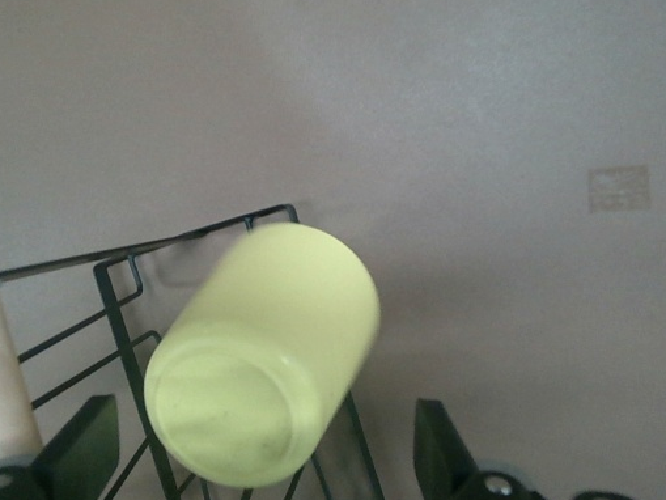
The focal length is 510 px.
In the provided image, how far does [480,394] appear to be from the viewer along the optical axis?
29.6 cm

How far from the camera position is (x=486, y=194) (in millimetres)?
284

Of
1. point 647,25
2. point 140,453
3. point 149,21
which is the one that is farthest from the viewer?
point 140,453

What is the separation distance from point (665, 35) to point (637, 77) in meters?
0.024

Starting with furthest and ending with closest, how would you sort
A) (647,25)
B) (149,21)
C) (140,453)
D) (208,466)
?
1. (140,453)
2. (149,21)
3. (647,25)
4. (208,466)

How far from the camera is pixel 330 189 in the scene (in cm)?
29.5

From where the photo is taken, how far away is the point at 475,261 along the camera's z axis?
0.289m

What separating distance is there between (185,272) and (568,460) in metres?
0.246

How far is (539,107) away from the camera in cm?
27.5

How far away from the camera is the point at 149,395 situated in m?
0.156

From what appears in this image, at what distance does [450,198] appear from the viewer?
0.940ft

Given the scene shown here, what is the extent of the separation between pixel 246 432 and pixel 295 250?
0.210ft

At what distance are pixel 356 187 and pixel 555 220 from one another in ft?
0.360

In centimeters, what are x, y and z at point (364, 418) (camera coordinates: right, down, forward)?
(1.8, 10.0, 30.7)

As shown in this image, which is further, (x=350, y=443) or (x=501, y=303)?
(x=350, y=443)

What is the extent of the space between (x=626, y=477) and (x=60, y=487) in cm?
29.2

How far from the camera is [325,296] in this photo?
0.564 feet

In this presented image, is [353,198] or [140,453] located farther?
[140,453]

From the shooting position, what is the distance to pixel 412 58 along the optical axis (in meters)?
0.281

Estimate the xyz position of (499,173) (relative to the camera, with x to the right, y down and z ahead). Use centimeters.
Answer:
(9.1, -4.2, 28.2)

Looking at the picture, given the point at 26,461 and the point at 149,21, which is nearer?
the point at 26,461

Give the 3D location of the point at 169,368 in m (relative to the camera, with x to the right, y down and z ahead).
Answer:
(-0.049, 0.035, 0.150)

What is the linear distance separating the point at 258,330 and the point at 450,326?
0.174m
